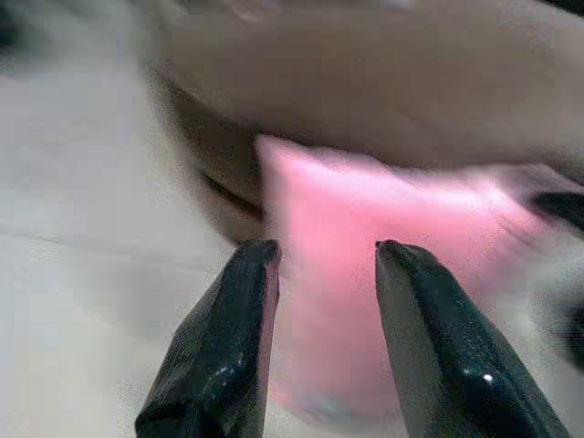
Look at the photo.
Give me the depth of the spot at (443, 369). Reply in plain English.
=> Close to 2.3 inches.
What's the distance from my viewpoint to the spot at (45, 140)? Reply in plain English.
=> The spot at (45, 140) sits about 33.6 inches away.
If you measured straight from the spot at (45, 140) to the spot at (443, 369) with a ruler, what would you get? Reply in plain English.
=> Best guess: 40.1 inches.
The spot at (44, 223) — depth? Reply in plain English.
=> Close to 31.4 inches.
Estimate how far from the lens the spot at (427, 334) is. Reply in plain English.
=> Roughly 2.6 inches from the viewpoint.
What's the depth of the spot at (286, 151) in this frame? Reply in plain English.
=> The camera is 15.8 inches from the spot at (286, 151).
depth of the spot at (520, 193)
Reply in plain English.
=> Around 12.8 inches.
